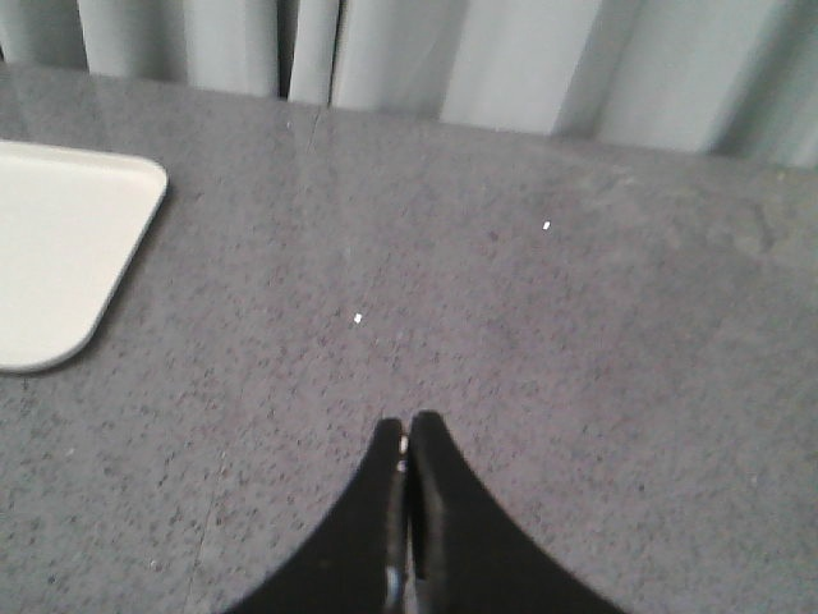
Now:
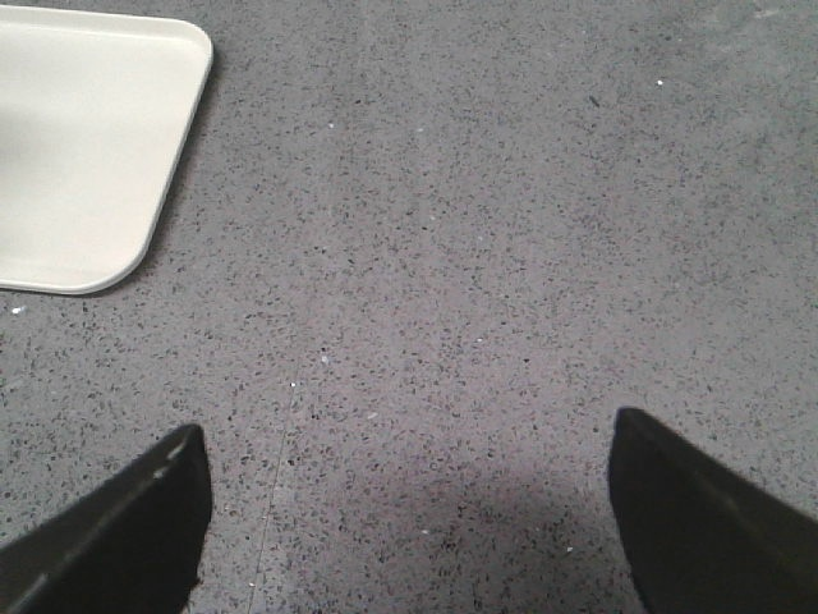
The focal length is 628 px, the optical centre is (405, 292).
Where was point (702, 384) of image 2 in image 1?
[593, 455]
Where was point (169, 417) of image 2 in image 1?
[100, 482]
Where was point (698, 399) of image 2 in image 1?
[590, 467]
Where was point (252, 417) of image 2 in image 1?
[182, 482]
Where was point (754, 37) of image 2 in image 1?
[618, 197]
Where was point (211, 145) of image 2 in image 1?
[159, 255]
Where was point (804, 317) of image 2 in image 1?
[674, 402]
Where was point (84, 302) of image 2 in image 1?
[25, 380]
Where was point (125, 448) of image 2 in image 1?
[54, 509]
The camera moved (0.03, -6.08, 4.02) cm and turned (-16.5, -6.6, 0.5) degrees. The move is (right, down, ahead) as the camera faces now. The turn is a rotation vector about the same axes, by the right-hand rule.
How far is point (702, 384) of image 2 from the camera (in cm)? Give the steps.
Match in image 1: (593, 455)
Lens distortion: small
Without the rotation = (593, 455) rotated by (16.5, 6.6, -0.5) degrees = (669, 271)
Shift in y = 271 - 384 = -113 px
Pixels from centre = 271 - 292 = -21 px
Depth = (focal length * move down - pixels from centre * move ahead) / shift = (628 * (-6.08) - (-21) * 4.02) / (-113) = (-3818.24 - (-84.42)) / (-113) = -3733.82 / (-113) = 33.0 cm
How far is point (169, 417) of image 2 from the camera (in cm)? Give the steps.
Match in image 1: (100, 482)
Lens distortion: small
Without the rotation = (100, 482) rotated by (16.5, 6.6, -0.5) degrees = (197, 293)
Shift in y = 293 - 417 = -124 px
Pixels from centre = 293 - 292 = 1 px
Depth = (focal length * move down - pixels from centre * move ahead) / shift = (628 * (-6.08) - 1 * 4.02) / (-124) = (-3818.24 - 4.02) / (-124) = -3822.26 / (-124) = 30.8 cm
